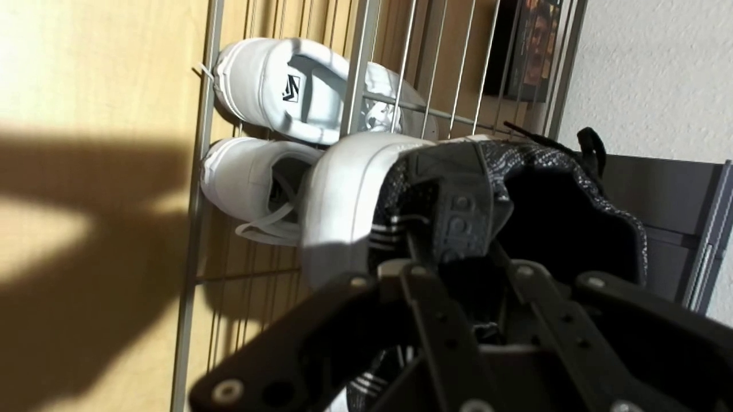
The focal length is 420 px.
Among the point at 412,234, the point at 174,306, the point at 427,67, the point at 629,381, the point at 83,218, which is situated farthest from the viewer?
the point at 427,67

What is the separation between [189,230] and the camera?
42.8cm

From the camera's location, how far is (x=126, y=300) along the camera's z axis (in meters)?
0.400

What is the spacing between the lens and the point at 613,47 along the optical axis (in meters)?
0.814

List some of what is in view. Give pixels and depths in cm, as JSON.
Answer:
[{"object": "gray shoe", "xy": [455, 194], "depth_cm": 13.8}]

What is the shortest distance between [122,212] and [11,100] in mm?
116

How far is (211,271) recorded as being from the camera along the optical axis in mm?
454

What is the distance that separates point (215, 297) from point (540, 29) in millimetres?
699

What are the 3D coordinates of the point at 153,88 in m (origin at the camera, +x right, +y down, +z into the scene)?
(-0.193, -0.105, 0.374)

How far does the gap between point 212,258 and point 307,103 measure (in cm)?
20.5

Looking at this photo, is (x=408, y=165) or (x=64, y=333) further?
(x=64, y=333)

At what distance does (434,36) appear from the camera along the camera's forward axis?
61.7cm

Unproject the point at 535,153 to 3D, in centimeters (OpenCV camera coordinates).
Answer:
(6.2, -2.0, 15.8)

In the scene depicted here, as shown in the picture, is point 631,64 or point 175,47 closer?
point 175,47

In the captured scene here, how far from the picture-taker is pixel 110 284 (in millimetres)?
387

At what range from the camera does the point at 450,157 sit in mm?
153

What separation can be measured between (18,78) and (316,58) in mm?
219

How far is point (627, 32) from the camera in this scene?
2.613ft
